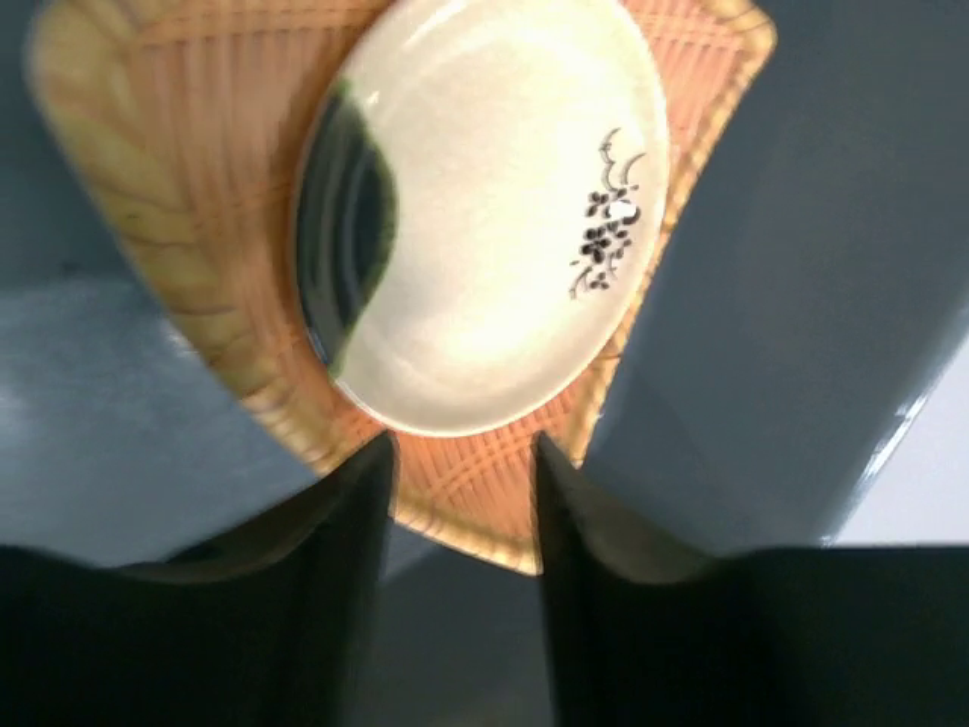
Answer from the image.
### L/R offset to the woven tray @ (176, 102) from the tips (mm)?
left by 51 mm

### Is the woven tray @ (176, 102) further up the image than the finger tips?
yes

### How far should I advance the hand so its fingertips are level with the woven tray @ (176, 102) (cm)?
2.4 cm

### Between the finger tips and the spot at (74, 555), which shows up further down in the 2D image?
the spot at (74, 555)

